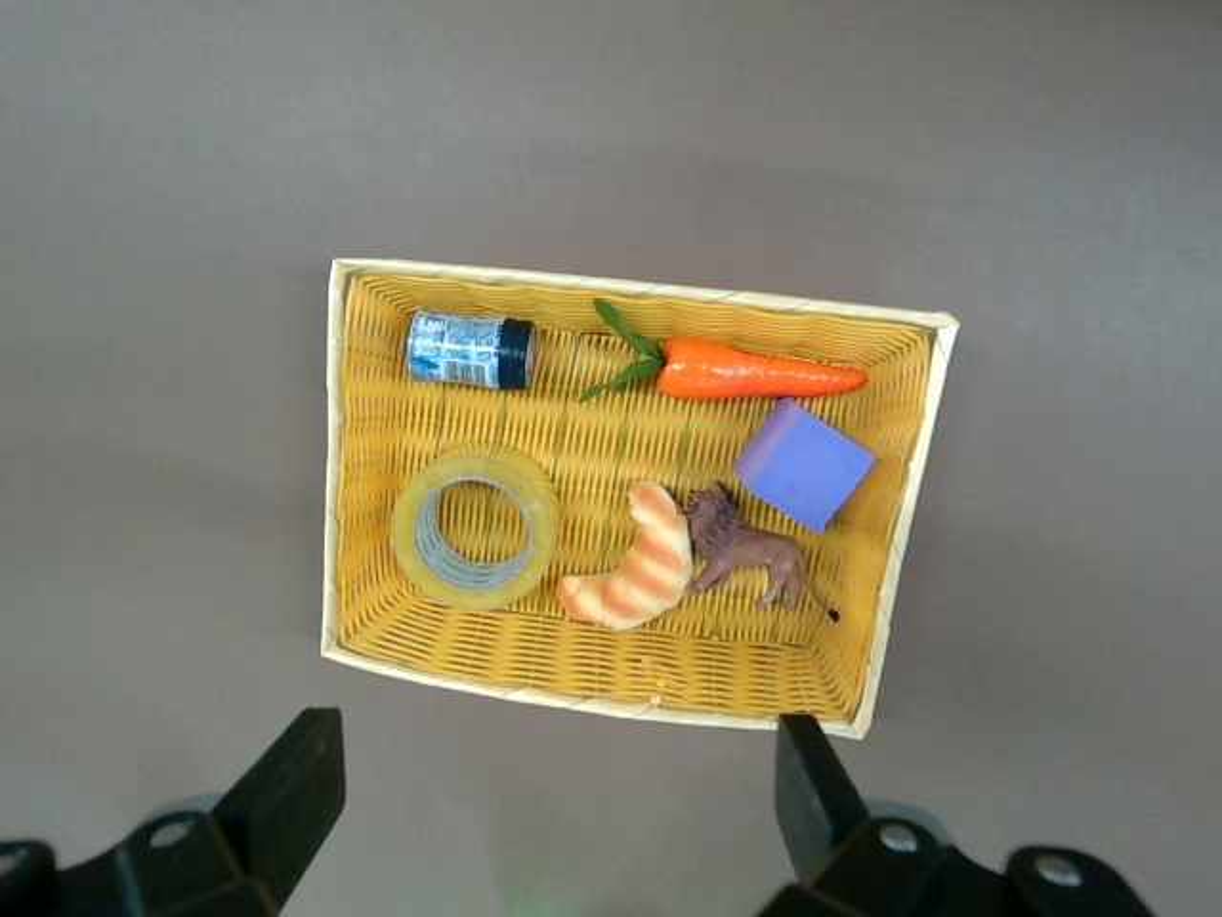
In the image, the yellow basket at <718, 660> is, relative to the tape, on the right.
The translation of the croissant at <625, 597> that puts it where the tape at <455, 581> is, in camera coordinates, is 12 cm left, 1 cm up and 1 cm back.
